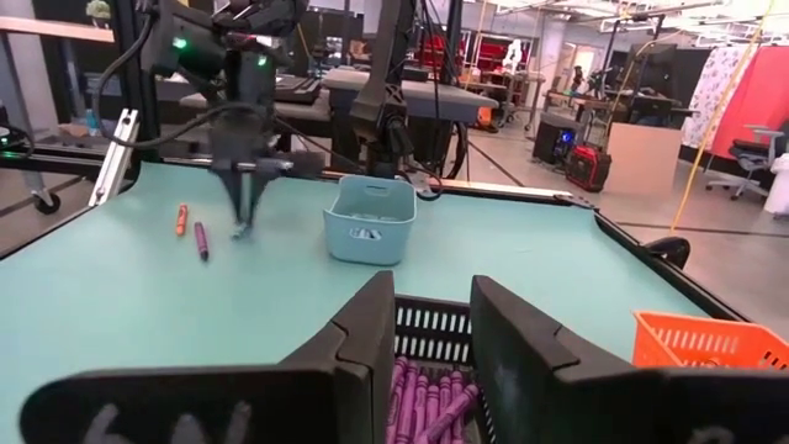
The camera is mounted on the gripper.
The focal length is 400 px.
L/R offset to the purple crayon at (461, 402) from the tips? 3 cm right, more or less.
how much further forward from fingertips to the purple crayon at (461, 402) Something like 11 cm.
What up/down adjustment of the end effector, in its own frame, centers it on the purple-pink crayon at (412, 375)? It's 15 cm down in the gripper's frame.
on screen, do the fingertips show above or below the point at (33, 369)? The fingertips appear above the point at (33, 369) in the photo.
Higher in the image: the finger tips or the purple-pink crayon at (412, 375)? In the image, the finger tips appear higher than the purple-pink crayon at (412, 375).
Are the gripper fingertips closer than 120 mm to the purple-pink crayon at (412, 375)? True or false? false
